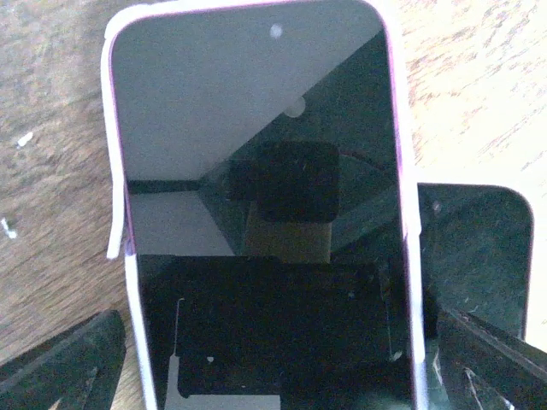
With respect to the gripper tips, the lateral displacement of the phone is 0.4 cm to the left.
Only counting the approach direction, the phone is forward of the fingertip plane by 1.6 cm.
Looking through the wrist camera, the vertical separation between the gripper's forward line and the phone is 3.6 cm up.
